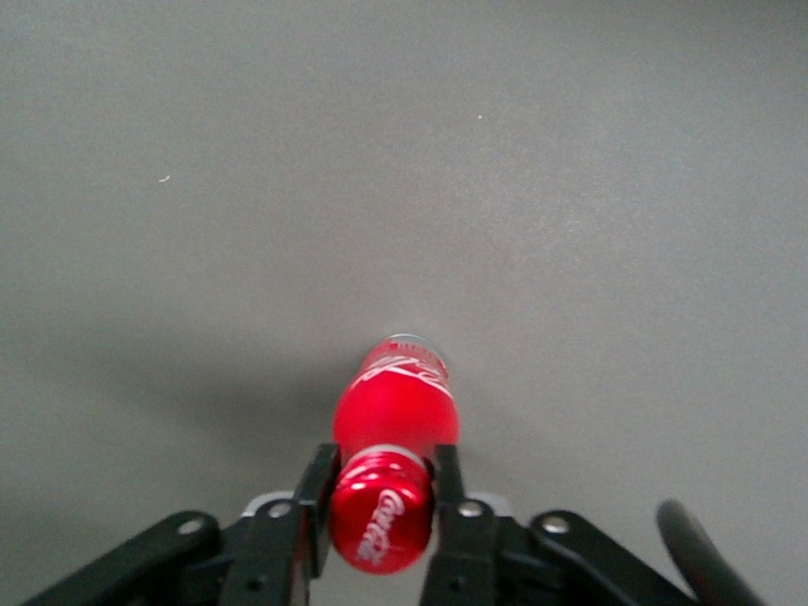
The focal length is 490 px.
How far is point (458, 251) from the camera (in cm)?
29.6
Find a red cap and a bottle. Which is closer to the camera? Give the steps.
Red cap: at (383, 493), depth ~ 11.7 cm
Bottle: at (397, 410), depth ~ 15.8 cm
Compare the depths: 11.7 < 15.8
Answer: red cap
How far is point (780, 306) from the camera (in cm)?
30.4
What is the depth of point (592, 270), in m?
0.299
